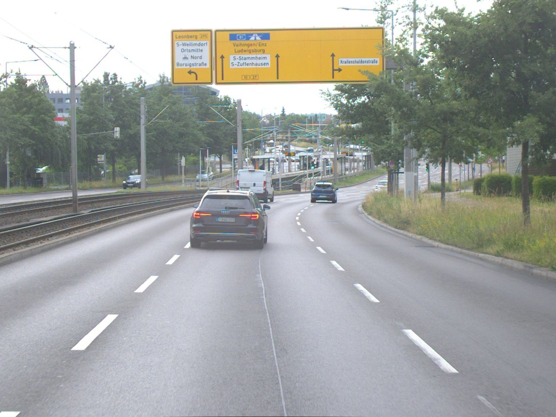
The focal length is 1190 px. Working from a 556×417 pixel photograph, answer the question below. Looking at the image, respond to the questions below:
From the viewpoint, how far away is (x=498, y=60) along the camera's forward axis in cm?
2699

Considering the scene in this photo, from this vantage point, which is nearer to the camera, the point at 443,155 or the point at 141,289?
the point at 141,289

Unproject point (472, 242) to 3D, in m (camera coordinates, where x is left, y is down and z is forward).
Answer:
(-4.74, 0.83, 29.14)

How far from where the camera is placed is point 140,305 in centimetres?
1511

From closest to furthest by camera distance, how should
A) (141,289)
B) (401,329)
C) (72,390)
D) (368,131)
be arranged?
(72,390) → (401,329) → (141,289) → (368,131)

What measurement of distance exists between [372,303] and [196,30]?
4182 centimetres

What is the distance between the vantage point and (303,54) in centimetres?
5580

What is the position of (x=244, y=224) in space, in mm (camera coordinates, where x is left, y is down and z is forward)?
(783, 370, 27422)

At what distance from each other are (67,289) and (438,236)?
62.5 feet

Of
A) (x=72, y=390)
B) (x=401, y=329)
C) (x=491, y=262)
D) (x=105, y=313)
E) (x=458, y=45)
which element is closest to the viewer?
(x=72, y=390)

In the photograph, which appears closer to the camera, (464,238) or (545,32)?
(545,32)

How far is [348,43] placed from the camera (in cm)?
5566

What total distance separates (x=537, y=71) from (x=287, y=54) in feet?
98.5

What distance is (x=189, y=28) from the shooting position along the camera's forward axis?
5593cm

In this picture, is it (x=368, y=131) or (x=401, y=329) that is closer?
(x=401, y=329)

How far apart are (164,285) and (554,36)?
44.5 feet

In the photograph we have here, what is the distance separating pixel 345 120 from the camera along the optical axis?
3044 inches

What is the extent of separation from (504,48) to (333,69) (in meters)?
29.1

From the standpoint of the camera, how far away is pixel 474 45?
27.8m

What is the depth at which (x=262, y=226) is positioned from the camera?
27.5 metres

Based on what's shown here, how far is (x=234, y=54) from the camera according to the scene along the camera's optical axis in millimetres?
55957

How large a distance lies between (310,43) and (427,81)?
53.7 ft

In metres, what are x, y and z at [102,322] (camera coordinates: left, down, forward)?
(1.95, 1.25, 13.19)
